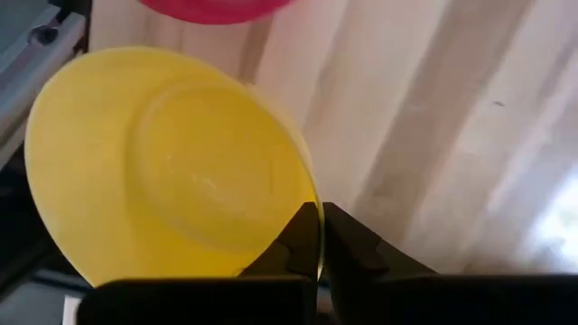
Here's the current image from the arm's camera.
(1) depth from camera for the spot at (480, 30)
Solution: 6.8 inches
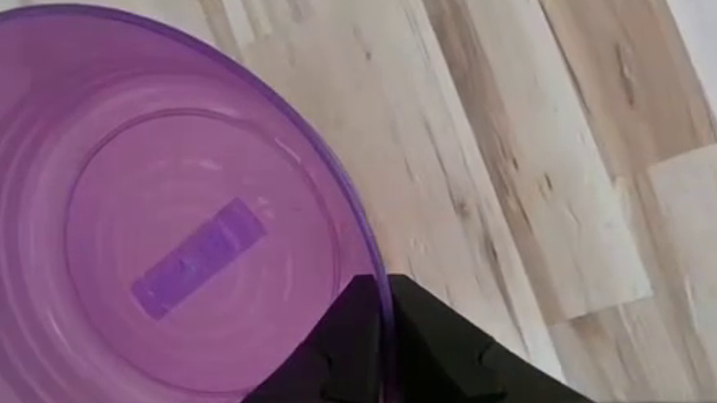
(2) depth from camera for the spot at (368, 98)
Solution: 9.5 inches
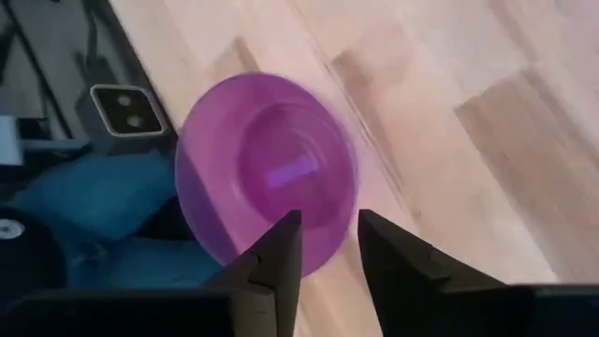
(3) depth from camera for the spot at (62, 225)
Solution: 24.0 inches
